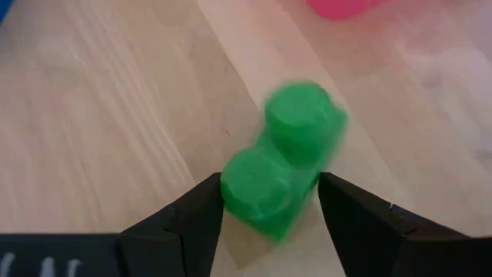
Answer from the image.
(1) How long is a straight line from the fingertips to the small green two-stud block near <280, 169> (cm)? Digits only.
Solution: 2
